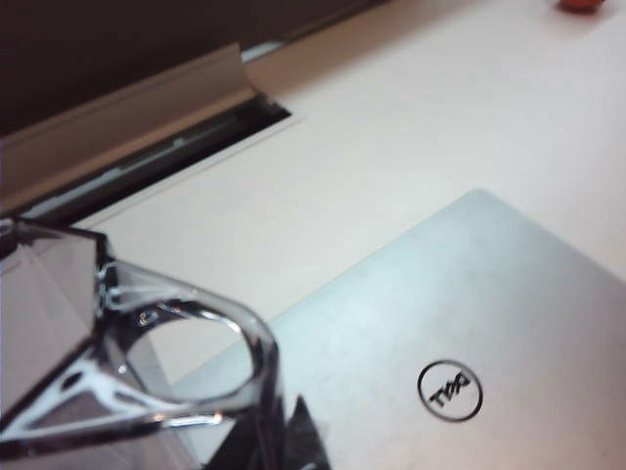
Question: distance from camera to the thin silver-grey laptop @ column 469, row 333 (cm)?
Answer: approximately 30.9 cm

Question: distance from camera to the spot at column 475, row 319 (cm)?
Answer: approximately 31.5 cm

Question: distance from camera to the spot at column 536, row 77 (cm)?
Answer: approximately 54.3 cm

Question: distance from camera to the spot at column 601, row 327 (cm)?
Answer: approximately 30.7 cm

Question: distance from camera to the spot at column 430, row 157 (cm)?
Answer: approximately 46.1 cm

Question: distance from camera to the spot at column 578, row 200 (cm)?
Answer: approximately 41.0 cm

